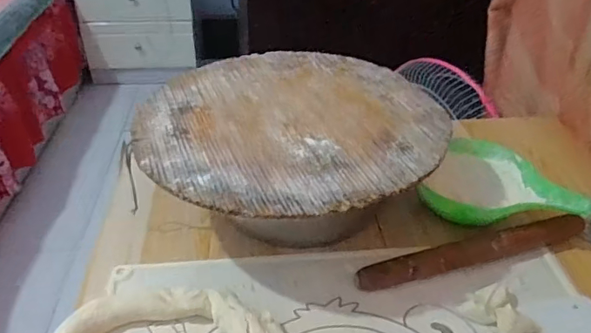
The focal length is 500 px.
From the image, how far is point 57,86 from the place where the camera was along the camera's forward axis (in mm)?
1672

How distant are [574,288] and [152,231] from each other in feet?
1.603

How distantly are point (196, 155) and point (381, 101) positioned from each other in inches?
9.56

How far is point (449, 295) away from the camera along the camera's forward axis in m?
0.544

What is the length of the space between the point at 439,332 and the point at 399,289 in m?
0.060

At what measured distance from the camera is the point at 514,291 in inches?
21.86

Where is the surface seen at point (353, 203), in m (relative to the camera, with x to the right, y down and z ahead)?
(0.054, 0.035, 0.472)

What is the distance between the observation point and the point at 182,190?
487 millimetres

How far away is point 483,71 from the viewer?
3.440 feet

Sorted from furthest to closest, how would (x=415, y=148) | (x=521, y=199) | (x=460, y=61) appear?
(x=460, y=61) > (x=521, y=199) > (x=415, y=148)

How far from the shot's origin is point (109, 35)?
6.472 feet

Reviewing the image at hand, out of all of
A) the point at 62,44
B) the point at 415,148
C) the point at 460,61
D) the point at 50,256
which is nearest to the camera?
the point at 415,148

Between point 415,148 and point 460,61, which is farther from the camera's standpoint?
point 460,61

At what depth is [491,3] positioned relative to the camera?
0.994 m

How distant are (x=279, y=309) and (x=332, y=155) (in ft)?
0.559

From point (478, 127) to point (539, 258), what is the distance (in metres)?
0.302

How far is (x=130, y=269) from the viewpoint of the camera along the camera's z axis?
56.7 cm

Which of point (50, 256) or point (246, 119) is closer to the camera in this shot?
point (246, 119)

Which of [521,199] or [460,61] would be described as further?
[460,61]

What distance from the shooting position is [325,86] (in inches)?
26.16

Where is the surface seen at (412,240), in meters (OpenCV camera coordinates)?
(0.140, 0.089, 0.611)

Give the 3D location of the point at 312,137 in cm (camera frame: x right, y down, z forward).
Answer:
(1.9, -3.2, 56.3)

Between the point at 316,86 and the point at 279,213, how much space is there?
255mm
